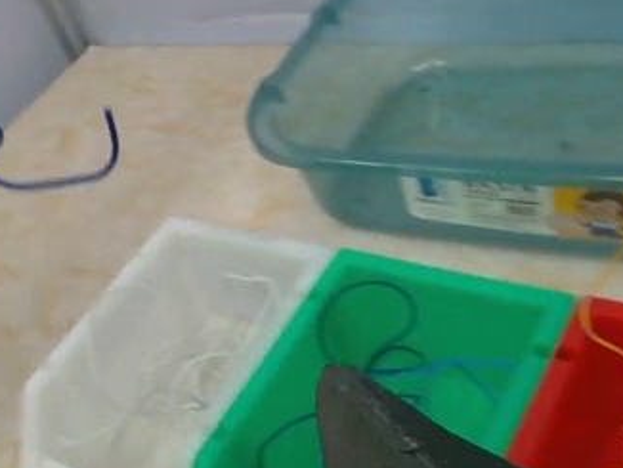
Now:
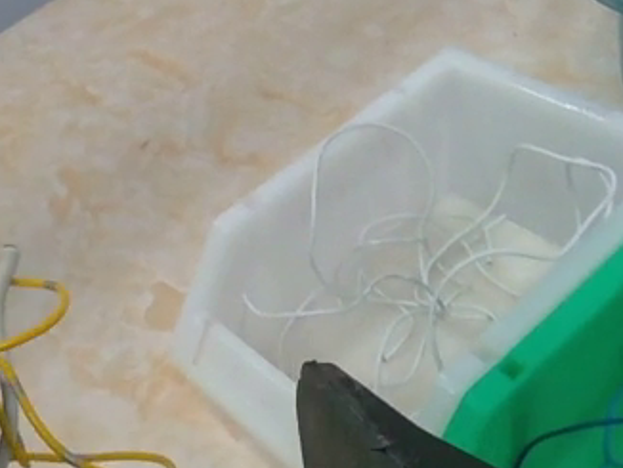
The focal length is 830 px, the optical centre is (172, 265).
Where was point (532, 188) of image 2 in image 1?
[253, 299]
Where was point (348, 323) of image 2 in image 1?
[154, 431]
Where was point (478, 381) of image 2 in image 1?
[201, 447]
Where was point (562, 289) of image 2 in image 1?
[248, 370]
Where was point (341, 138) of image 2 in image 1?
[104, 302]
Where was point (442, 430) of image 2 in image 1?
out of view
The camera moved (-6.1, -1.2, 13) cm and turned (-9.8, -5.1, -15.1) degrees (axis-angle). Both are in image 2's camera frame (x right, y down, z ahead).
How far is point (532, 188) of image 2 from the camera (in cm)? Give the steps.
Same point in image 1: (253, 299)
Lens distortion: small
With the camera's turn undone = (253, 299) rotated by (9.8, 5.1, 15.1) degrees = (335, 188)
Disparity in x = 335 − 532 = -197 px
Pixels from centre = 335 − 172 = 163 px
Depth = (focal length × move right − pixels from centre × move ahead) ÷ disparity = (830 × (-6.1) − 163 × 13) ÷ (-197) = (-5063 − 2119) ÷ (-197) = -7182 ÷ (-197) = 36.5 cm
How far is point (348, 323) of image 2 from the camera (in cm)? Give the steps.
Same point in image 1: (154, 431)
Lens distortion: small
With the camera's turn undone = (154, 431) rotated by (9.8, 5.1, 15.1) degrees = (203, 288)
Disparity in x = 203 − 348 = -145 px
Pixels from centre = 203 − 172 = 31 px
Depth = (focal length × move right − pixels from centre × move ahead) ÷ disparity = (830 × (-6.1) − 31 × 13) ÷ (-145) = (-5063 − 403) ÷ (-145) = -5466 ÷ (-145) = 37.7 cm
